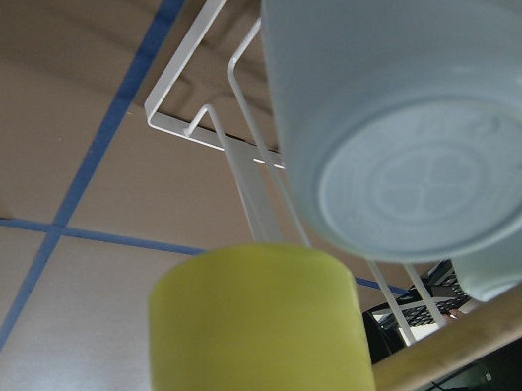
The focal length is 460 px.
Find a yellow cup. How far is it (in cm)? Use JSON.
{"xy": [259, 351], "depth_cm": 10.3}
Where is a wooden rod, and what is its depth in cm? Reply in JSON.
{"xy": [504, 319], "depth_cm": 13.4}
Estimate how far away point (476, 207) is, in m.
0.096
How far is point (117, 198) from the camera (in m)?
0.314
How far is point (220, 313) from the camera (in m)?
0.108
